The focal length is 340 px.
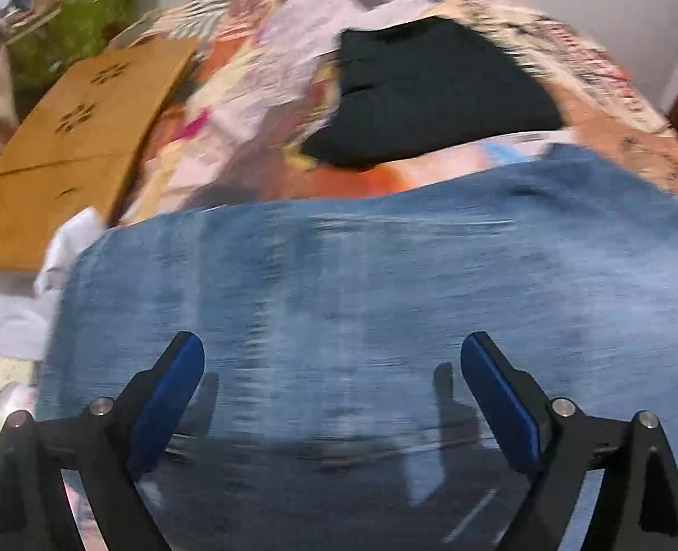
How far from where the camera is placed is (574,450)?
53mm

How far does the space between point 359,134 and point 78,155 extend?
1.239 ft

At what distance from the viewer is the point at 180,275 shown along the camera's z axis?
0.538ft

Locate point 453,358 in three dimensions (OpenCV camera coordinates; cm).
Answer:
(4.7, 3.5, 13.2)

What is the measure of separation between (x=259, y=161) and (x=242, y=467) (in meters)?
0.234

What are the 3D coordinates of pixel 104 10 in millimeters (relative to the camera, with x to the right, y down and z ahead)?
(-912, -995, 770)

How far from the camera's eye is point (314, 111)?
0.345 metres

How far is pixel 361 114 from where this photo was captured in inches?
11.28

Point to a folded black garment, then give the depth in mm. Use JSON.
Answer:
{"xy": [430, 91], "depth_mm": 295}

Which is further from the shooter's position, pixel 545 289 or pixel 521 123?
pixel 521 123

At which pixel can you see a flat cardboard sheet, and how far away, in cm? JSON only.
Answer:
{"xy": [75, 146], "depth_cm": 34.6}

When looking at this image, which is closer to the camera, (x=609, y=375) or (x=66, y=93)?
(x=609, y=375)

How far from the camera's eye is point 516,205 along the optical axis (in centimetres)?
17.6

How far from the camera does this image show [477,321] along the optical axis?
141 millimetres

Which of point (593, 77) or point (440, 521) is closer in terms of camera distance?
point (440, 521)

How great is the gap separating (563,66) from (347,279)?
0.524 metres

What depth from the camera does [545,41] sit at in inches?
16.26

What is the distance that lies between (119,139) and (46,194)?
125 mm

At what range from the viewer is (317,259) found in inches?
6.44

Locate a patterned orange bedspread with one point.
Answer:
(625,106)
